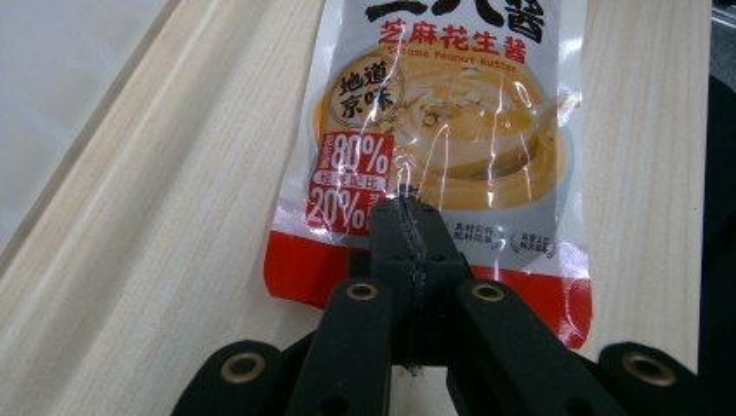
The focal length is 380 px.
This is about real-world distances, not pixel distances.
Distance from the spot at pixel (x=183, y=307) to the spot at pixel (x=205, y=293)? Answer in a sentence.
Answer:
I'd say 0.7 cm.
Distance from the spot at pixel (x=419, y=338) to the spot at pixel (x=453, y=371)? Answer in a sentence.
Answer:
I'd say 0.9 cm.
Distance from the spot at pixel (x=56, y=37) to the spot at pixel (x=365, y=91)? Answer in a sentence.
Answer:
I'd say 7.8 cm.
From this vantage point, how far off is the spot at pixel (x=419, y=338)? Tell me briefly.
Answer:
About 7.7 cm from the camera.
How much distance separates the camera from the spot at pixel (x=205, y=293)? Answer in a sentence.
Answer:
I'd say 10.6 cm.
